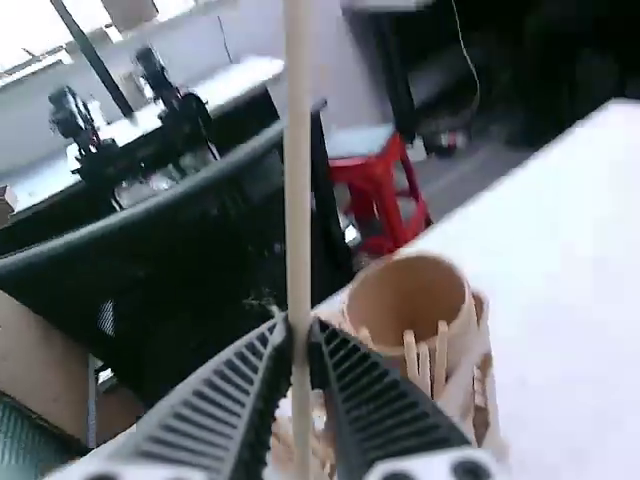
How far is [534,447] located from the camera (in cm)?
33.9

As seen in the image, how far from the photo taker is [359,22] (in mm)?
1737

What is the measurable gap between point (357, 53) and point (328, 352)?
1842 millimetres

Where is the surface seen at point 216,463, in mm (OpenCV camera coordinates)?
(-17, 41, 82)

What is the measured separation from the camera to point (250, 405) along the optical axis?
9.6 centimetres

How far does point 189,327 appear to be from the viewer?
0.627 meters

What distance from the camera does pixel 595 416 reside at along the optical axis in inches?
13.57

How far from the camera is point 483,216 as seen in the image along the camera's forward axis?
1.785 feet

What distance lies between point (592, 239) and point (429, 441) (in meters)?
0.473

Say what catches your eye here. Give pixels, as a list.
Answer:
- pale desk (231, 85)

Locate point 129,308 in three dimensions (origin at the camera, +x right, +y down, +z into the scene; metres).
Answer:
(-0.223, 0.091, 0.564)

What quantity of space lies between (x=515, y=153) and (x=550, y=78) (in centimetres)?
26.4

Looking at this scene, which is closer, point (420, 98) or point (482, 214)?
point (482, 214)

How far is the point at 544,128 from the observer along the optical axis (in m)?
1.621

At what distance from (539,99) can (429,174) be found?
443mm

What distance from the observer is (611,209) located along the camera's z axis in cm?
49.7

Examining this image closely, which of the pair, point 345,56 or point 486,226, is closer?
point 486,226

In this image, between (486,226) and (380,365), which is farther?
(486,226)
